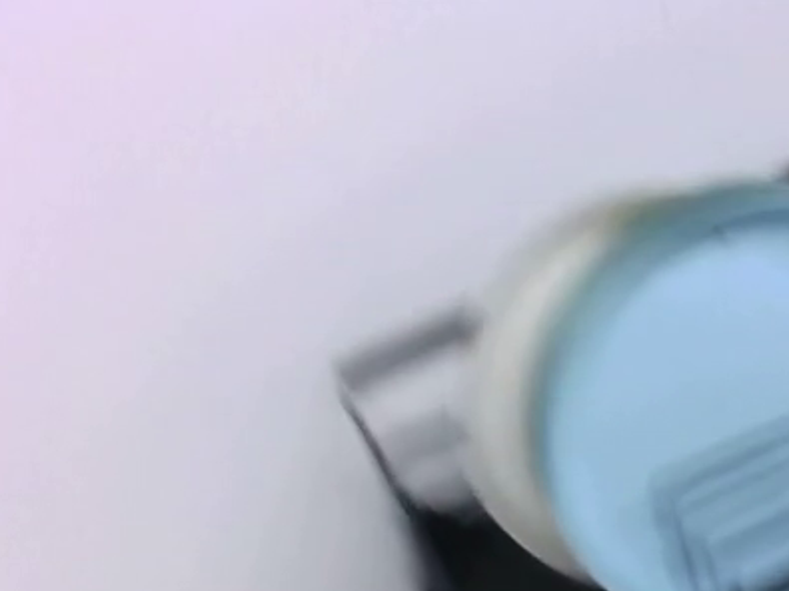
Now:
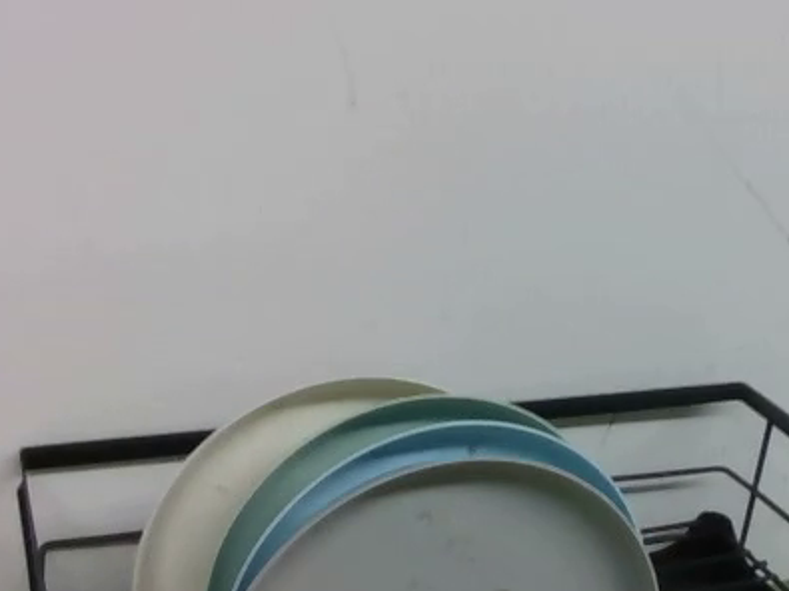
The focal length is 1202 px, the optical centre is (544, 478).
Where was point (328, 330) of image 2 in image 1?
[565, 175]
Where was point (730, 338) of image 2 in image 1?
out of view
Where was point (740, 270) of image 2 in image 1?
out of view
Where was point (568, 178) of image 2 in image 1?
out of view
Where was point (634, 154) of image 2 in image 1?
out of view
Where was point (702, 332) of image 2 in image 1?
out of view
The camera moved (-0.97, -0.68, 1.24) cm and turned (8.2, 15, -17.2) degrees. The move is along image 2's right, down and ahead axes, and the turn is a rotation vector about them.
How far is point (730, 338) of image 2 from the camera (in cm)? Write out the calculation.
Same point in image 1: out of view, so can't triangulate
Estimated depth: about 75.6 cm
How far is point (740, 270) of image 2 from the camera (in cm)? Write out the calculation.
Same point in image 1: out of view, so can't triangulate
Estimated depth: about 73.7 cm
